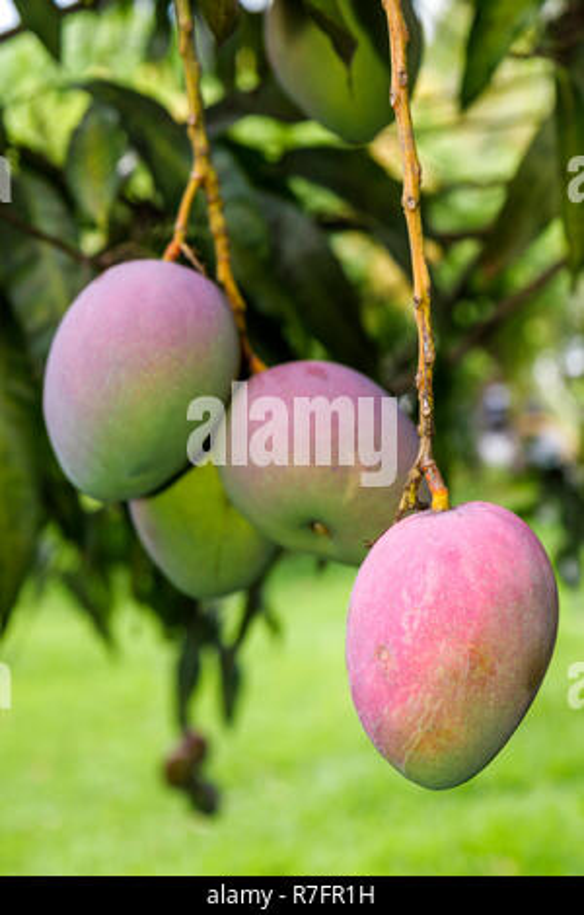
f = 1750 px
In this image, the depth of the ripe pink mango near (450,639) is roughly 67.1 cm.
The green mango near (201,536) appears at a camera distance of 90.0 cm.
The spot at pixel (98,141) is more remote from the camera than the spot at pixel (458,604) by 40.5 cm.
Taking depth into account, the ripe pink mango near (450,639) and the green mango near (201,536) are 25.4 cm apart.
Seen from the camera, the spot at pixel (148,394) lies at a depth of 81.1 cm.
